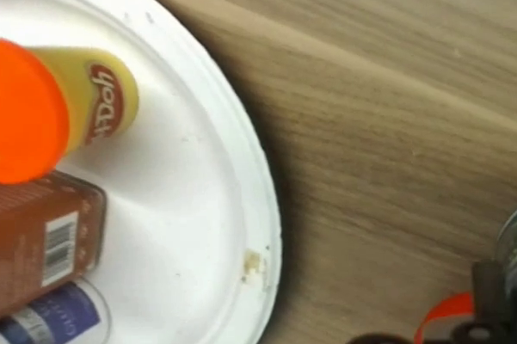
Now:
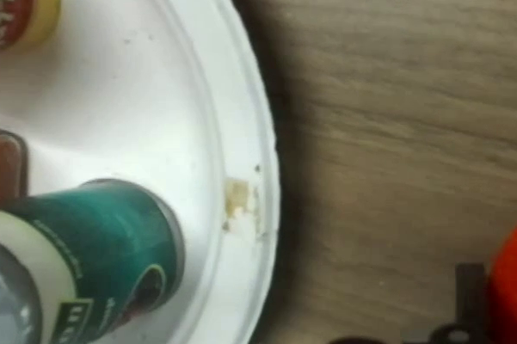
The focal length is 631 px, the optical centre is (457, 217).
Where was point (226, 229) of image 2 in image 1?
[243, 280]
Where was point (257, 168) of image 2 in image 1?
[267, 247]
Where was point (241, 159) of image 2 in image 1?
[257, 239]
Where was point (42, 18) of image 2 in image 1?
[128, 116]
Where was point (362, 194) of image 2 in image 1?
[336, 260]
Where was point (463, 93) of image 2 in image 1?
[409, 206]
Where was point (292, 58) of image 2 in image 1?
[296, 167]
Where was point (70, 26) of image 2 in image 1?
[144, 124]
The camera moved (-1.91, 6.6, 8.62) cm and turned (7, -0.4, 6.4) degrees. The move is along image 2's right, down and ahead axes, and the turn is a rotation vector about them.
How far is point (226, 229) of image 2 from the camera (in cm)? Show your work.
Same point in image 1: (243, 280)
Lens distortion: small
With the camera's turn undone = (243, 280) rotated by (-7, 0.4, -6.4) degrees = (256, 383)
Shift in y = 383 - 229 = 154 px
Pixels from centre = 383 - 217 = 166 px
Depth = (focal length * move down - pixels from centre * move ahead) / shift = (631 * 6.6 - 166 * 8.62) / 154 = (4164.6 - 1430.92) / 154 = 2733.68 / 154 = 17.8 cm
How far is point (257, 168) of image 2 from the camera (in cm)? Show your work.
Same point in image 1: (267, 247)
Lens distortion: small
With the camera's turn undone = (267, 247) rotated by (-7, 0.4, -6.4) degrees = (278, 346)
Shift in y = 346 - 168 = 178 px
Pixels from centre = 346 - 217 = 129 px
Depth = (focal length * move down - pixels from centre * move ahead) / shift = (631 * 6.6 - 129 * 8.62) / 178 = (4164.6 - 1111.98) / 178 = 3052.62 / 178 = 17.1 cm
